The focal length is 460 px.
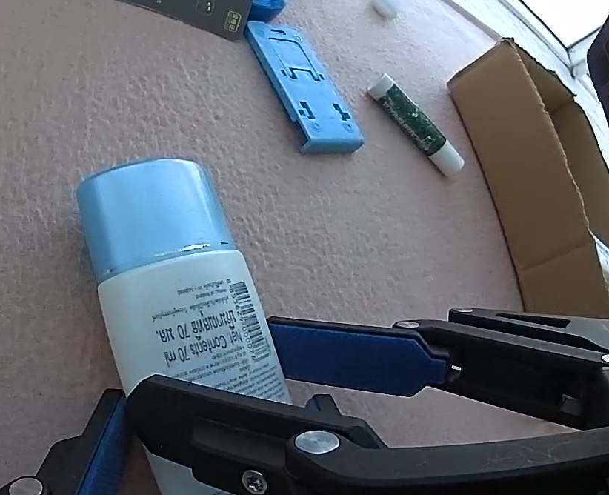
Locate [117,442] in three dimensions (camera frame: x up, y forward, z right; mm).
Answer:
(-45, 91, -42)

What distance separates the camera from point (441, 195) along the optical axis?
25.6 centimetres

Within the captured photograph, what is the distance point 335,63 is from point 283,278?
0.461 ft

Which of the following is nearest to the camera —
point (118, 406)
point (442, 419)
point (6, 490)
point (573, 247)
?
point (6, 490)

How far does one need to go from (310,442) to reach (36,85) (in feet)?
0.47

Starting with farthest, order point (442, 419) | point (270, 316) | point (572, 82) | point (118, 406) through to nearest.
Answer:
point (572, 82) > point (442, 419) > point (270, 316) > point (118, 406)

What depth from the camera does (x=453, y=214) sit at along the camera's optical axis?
25.6 centimetres

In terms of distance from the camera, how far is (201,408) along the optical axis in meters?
0.09

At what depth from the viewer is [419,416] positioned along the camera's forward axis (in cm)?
18.5

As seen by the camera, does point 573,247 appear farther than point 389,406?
Yes

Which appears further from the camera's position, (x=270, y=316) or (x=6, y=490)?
(x=270, y=316)

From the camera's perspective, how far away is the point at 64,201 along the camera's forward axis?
12.6 centimetres

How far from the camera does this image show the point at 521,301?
27.8cm

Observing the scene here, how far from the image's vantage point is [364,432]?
0.237 ft

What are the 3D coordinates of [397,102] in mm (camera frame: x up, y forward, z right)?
(80, 243, 54)

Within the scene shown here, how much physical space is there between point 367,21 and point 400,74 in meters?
0.05

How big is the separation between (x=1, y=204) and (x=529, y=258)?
28.7 cm

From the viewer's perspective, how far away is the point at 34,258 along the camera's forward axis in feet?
0.37

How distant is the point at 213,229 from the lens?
12.1 cm

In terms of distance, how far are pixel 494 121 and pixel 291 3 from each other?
0.511ft

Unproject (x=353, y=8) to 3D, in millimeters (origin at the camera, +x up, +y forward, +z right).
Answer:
(167, 289, 40)

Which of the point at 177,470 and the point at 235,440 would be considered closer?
the point at 235,440

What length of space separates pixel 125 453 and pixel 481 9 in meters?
0.68
